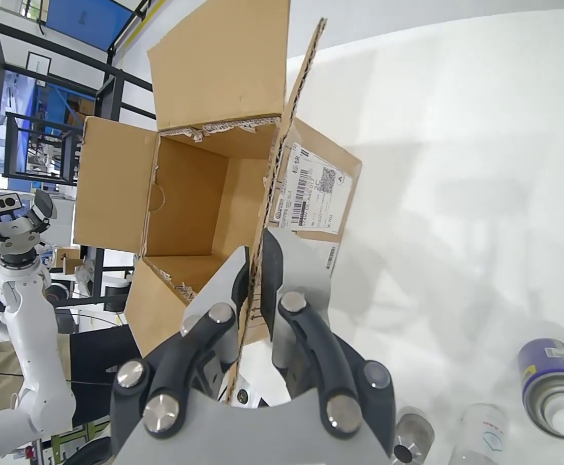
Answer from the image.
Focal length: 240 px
Range to the white shipping label seen at (315,191)?
Answer:
~0.26 metres
Please tell me the depth of the cardboard box seen at (191,195) as seen from the camera.
Answer:
~0.48 metres
Depth estimate for the spot at (528,330), please.
Answer:
~0.22 metres
Tell me how far it is between the cardboard box seen at (191,195) and the white shipping label seen at (315,191).
Answer:
~0.31 metres
